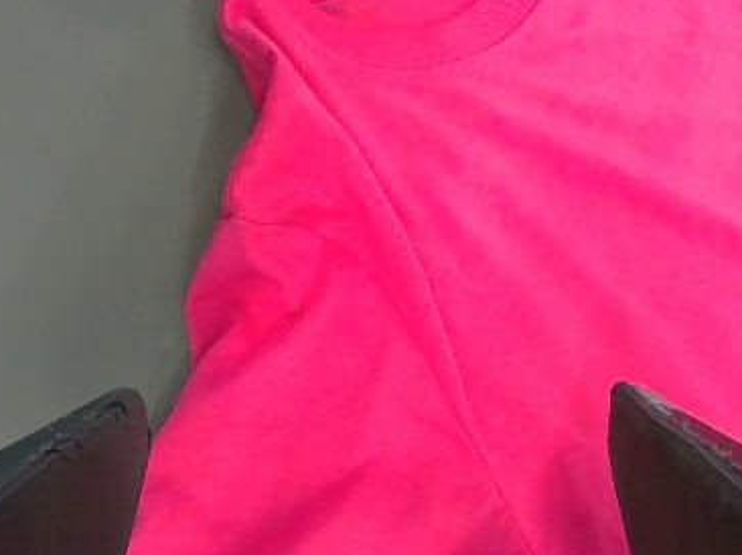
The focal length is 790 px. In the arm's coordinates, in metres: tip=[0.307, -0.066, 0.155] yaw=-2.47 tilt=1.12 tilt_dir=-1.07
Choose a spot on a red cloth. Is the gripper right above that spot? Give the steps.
Red cloth: pixel (657, 130)
Spot straight below the gripper: (258, 440)
Gap right in the image ~ 0.170 m
Gap up in the image ~ 0.135 m
Image right, in the arm's axes = (cos(yaw), sin(yaw)) = (cos(-2.47), sin(-2.47)) = (-0.783, -0.622)
Image up, in the arm's axes = (-sin(yaw), cos(yaw)) = (0.622, -0.783)
Move = gap right * image right + gap up * image up = 0.170 * (-0.783, -0.622) + 0.135 * (0.622, -0.783) = (-0.049, -0.211) m
Goal = tip + move = (0.307, -0.066) + (-0.049, -0.211) = (0.258, -0.277) m
Length of the move = sqrt((-0.049)**2 + (-0.211)**2) = 0.217 m
Lined up (within 0.02 m)? 0.217 >= 0.02, so no
